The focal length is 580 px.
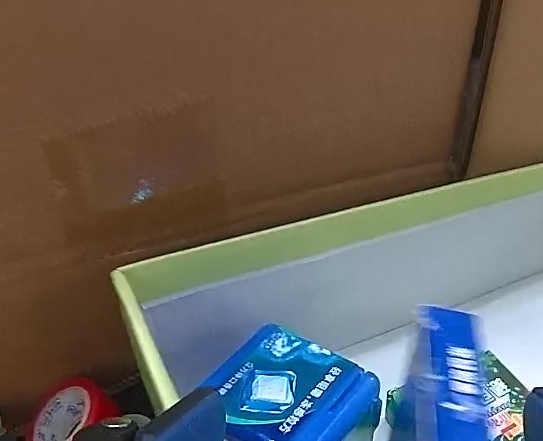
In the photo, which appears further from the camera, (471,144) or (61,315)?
(471,144)

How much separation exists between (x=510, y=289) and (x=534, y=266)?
0.022m

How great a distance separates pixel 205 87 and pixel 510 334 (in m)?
0.209

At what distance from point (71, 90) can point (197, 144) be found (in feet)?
0.184

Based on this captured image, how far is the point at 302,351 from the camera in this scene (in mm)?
221

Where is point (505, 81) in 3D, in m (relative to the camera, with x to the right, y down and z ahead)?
(0.113, -0.070, 0.259)

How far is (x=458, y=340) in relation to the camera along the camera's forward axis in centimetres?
14.8

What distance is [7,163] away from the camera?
0.194 m

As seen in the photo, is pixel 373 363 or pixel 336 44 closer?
pixel 336 44

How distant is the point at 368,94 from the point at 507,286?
16.0 cm

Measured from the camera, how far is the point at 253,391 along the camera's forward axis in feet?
0.669

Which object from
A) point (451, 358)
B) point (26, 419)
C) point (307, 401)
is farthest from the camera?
point (26, 419)

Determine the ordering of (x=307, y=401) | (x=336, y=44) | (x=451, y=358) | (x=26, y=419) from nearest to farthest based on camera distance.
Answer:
(x=451, y=358) → (x=307, y=401) → (x=336, y=44) → (x=26, y=419)

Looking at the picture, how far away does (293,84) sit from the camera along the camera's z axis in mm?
227

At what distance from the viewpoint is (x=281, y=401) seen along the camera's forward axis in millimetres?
200

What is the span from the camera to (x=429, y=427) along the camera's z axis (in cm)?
12.4

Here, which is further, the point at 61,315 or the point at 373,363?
the point at 373,363

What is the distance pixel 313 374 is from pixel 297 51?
125mm

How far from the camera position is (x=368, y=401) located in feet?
0.673

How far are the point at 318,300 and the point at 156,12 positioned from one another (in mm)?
142

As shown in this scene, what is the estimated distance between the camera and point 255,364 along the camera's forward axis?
215mm

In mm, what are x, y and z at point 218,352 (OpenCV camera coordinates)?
(-24, 57, 244)

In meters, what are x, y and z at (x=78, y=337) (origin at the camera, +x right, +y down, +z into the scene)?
(-0.089, 0.051, 0.246)
